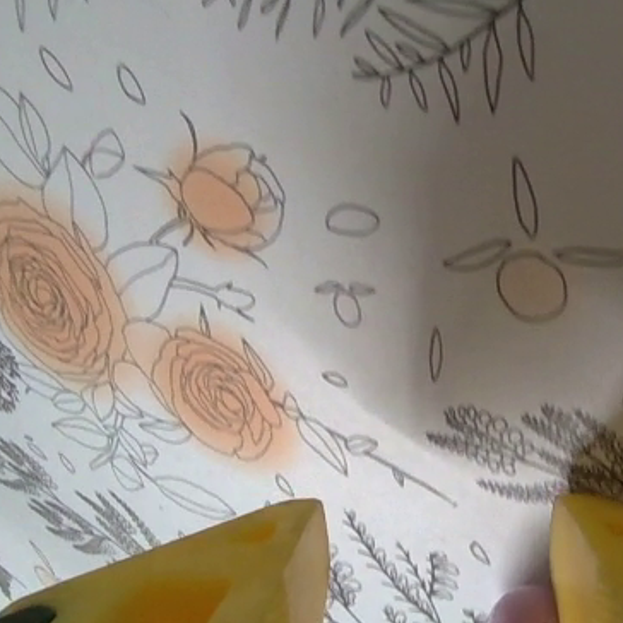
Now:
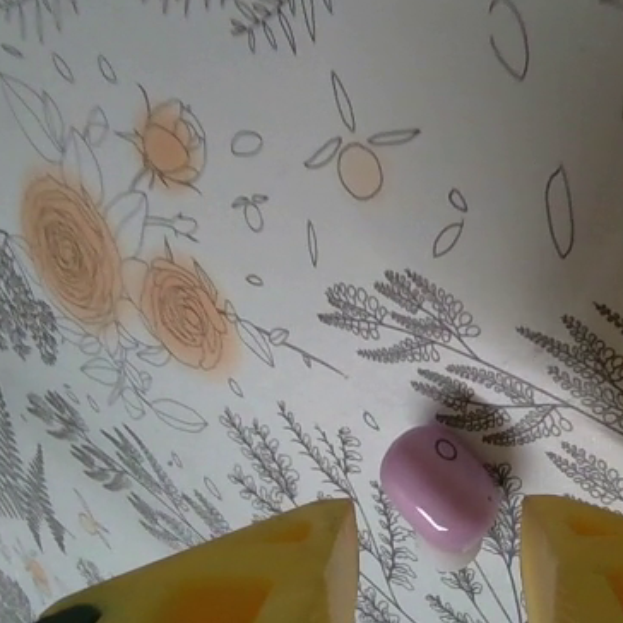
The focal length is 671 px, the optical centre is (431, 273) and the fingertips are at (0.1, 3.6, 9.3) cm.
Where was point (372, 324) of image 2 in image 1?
[507, 457]
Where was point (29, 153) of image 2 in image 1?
out of view
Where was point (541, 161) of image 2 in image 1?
out of view
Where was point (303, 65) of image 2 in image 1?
[468, 140]
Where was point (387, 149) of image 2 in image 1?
[583, 269]
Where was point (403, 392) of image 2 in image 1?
[534, 534]
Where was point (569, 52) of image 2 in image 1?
out of view
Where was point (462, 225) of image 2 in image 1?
out of view
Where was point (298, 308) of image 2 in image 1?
[398, 421]
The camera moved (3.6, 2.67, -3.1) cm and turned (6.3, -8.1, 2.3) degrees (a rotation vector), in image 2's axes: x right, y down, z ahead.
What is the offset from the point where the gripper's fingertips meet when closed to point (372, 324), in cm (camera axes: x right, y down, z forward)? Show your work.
In image 1: (507, 457)
Lens distortion: small
Without the rotation = (507, 457) rotated by (-6.3, 8.1, -2.3) degrees = (620, 540)
Disparity in x = 620 − 372 = 248 px
Pixels from centre = 620 − 431 = 189 px
Depth = (focal length × move right − pixels from centre × move ahead) / disparity = (671 × 3.6 − 189 × (-3.1)) / 248 = (2415.6 − (-585.9)) / 248 = 3001.5 / 248 = 12.1 cm
Right of the camera = (x − centre x) × depth / focal length = (372 − 431) × 12.1 / 671 = -1.1 cm
Down from the camera = (y − centre y) × depth / focal length = (324 − 273) × 12.1 / 671 = 0.9 cm
Offset = (right, down, depth) − fingertips = (-1.1, 0.9, 12.1) − (0.1, 3.6, 9.3) = (-1.2, -2.7, 2.8) cm
Is that point where the fingertips would close? no
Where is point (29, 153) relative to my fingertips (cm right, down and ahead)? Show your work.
In image 1: out of view, so can't triangulate
Estimated depth ≈ 16.2 cm
Right of the camera = (x − centre x) × depth / focal length = (29 − 431) × 16.2 / 671 = -9.7 cm
Down from the camera = (y − centre y) × depth / focal length = (153 − 273) × 16.2 / 671 = -2.9 cm
Offset = (right, down, depth) − fingertips = (-9.7, -2.9, 16.2) − (0.1, 3.6, 9.3) = (-9.8, -6.5, 6.9) cm
Is that point where the fingertips would close? no
